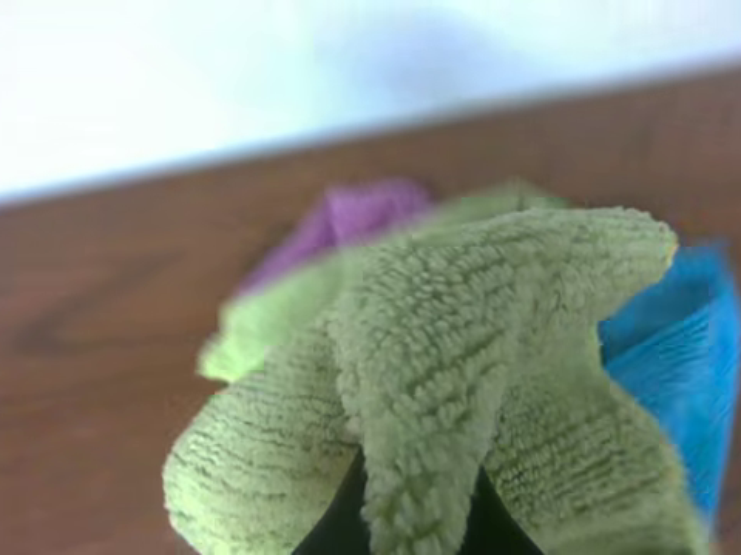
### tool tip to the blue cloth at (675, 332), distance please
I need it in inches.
8.4 in

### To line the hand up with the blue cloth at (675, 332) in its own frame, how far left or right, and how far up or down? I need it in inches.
right: 5.4 in and down: 2.5 in

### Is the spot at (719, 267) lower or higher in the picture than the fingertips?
higher

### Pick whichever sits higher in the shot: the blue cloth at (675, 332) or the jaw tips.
the blue cloth at (675, 332)

